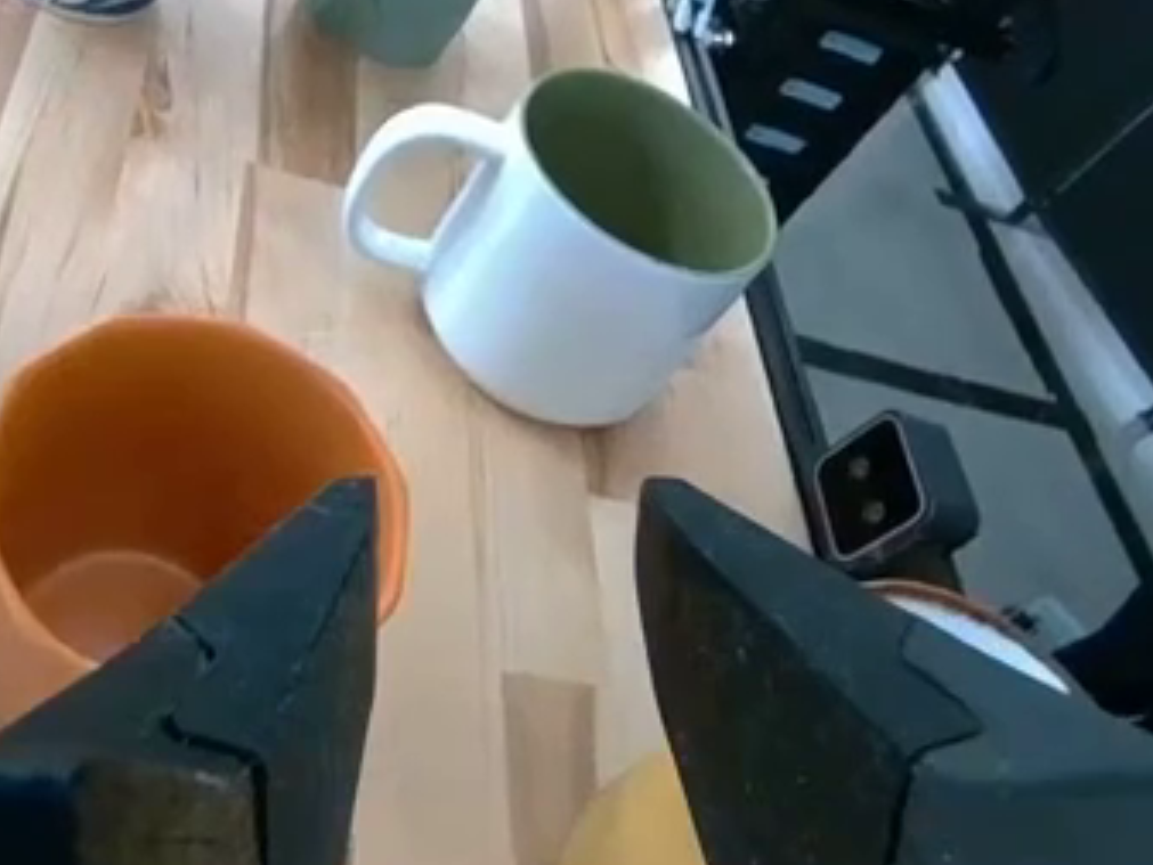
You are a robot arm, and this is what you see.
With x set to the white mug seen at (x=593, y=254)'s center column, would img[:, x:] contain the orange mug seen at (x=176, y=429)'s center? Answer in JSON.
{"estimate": "no"}
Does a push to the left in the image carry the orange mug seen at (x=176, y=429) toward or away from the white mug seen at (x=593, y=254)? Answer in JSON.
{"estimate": "away from"}
